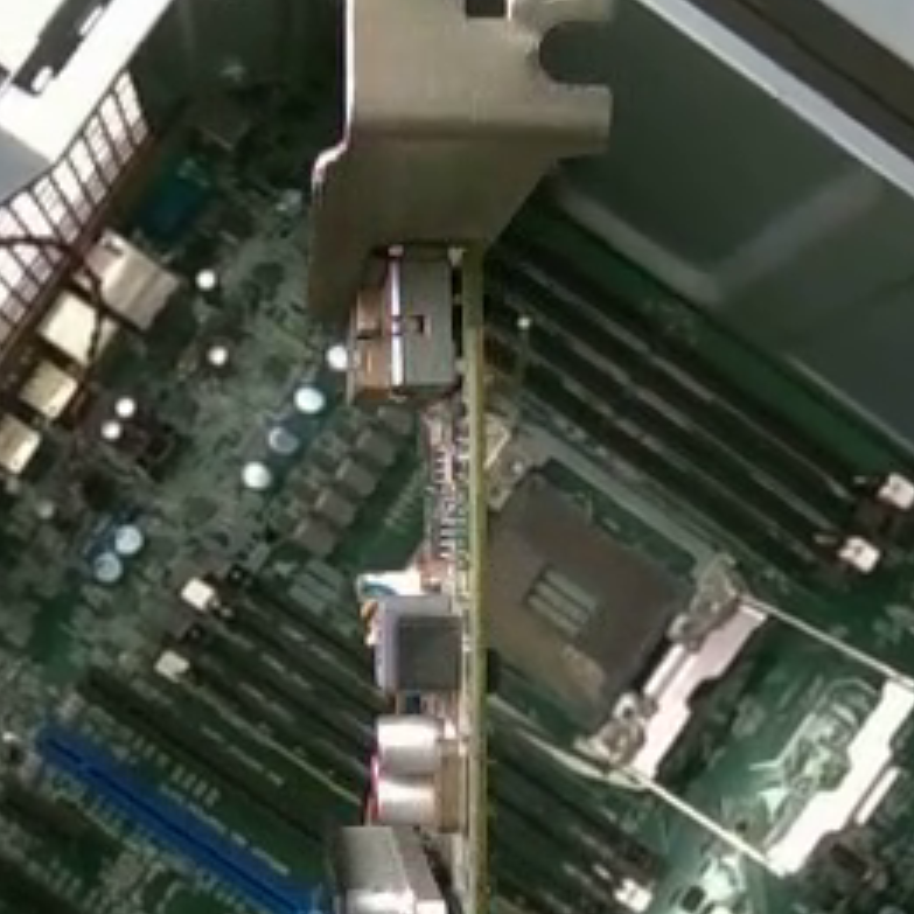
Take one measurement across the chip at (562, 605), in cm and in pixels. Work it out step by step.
Physical size ~ 4.6 cm
Edge pixels: (516, 668), (611, 538)
Size in pixels = sqrt((611 - 516)**2 + (668 - 538)**2) = 161 px
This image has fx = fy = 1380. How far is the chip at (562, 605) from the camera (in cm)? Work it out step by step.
Depth = focal length * physical size / size in pixels = 1380 * 4.6 / 161 = 39.4 cm
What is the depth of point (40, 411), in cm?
38.0
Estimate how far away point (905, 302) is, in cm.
31.9
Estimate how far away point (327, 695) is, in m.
0.396
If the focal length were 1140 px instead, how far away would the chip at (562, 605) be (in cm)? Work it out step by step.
Depth = focal length * physical size / size in pixels = 1140 * 4.6 / 161 = 32.6 cm
